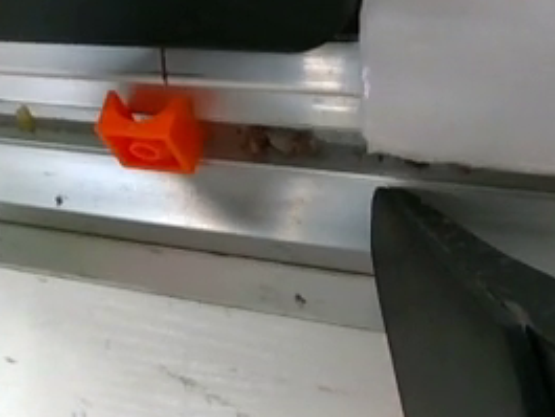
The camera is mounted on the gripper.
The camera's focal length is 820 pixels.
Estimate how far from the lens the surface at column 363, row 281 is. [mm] 158
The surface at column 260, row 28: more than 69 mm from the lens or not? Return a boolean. true
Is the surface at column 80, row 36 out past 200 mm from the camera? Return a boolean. false
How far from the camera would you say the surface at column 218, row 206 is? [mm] 165
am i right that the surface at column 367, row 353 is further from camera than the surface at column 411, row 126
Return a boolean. true
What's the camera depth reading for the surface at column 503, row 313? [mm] 92
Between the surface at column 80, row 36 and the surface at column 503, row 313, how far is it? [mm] 78
